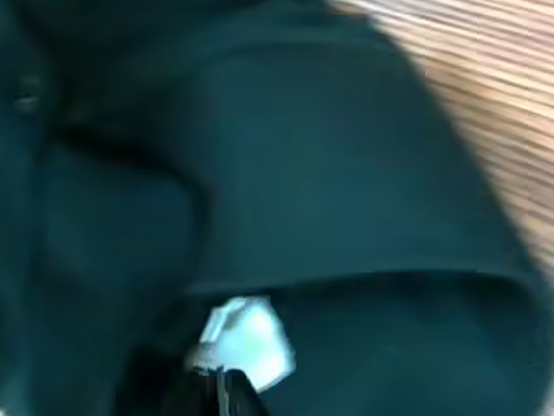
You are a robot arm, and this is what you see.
<question>What's the depth of the surface at 305,74 in this frame? Give it in centimeters. Leave out the unit.</question>
<answer>15.4</answer>
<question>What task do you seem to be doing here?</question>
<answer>You seem to be handling a dark garment laid on a striped surface, perhaps to fold or arrange it.</answer>
<question>Can you estimate how far the spot near 248,341 is from the black fabric near 186,152? Give it in centimeters. Leave out the unit.</question>
<answer>5.9</answer>
<question>depth from camera for the spot near 248,341
Give it in centimeters. Leave out the unit.</question>
<answer>14.5</answer>
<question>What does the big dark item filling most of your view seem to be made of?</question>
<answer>It seems to be made of soft woven cloth.</answer>
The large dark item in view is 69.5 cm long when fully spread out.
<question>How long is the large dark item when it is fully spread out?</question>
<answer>It is 69.5 cm long when fully spread out.</answer>
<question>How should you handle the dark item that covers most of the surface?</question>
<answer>Grip an edge gently and avoid snagging it.</answer>
<question>Need depth of the black fabric near 186,152 from the camera. Give it in centimeters. Leave out the unit.</question>
<answer>15.7</answer>
